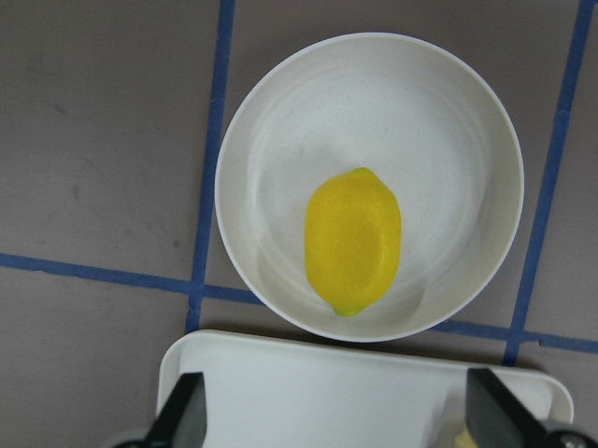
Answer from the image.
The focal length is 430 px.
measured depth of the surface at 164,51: 29.3 centimetres
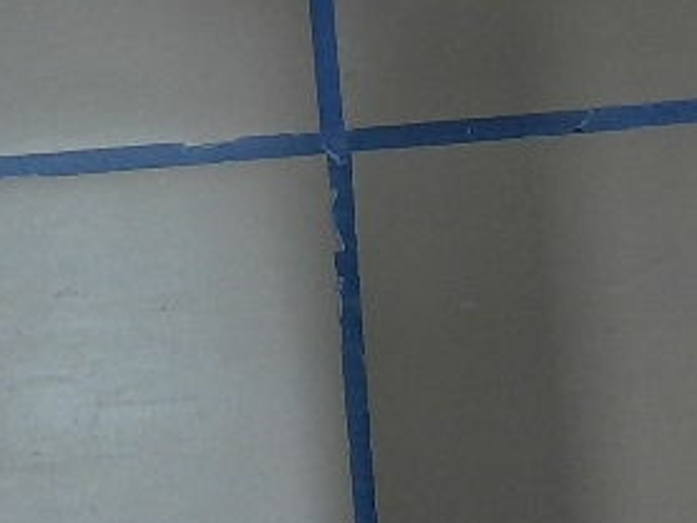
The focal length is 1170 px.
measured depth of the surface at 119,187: 48.2 centimetres
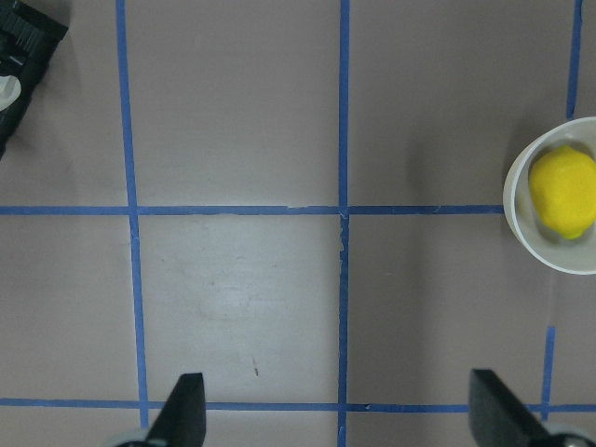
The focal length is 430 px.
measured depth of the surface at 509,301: 49.7 centimetres
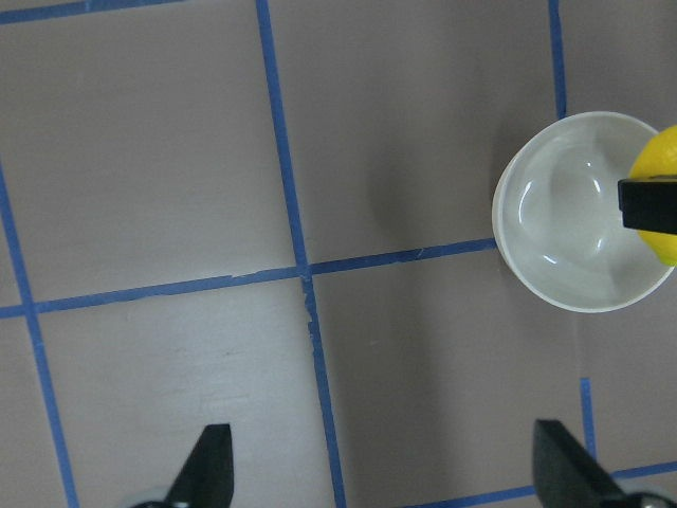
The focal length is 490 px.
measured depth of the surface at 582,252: 43.5 centimetres
